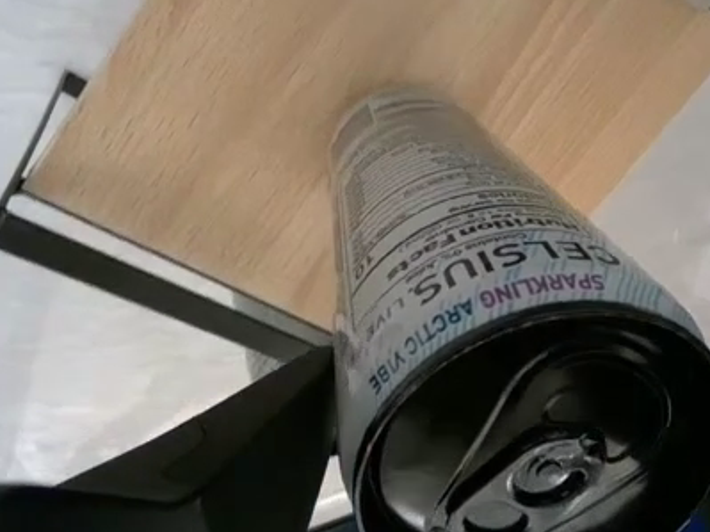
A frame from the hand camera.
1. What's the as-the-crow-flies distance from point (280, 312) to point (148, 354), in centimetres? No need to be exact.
21 centimetres
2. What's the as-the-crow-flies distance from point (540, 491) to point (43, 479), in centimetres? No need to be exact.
45 centimetres
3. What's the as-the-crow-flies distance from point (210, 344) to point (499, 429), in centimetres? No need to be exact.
37 centimetres
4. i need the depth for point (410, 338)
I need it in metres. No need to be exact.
0.08 metres
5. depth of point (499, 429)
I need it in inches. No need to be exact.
3 inches
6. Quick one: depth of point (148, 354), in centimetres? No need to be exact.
41 centimetres
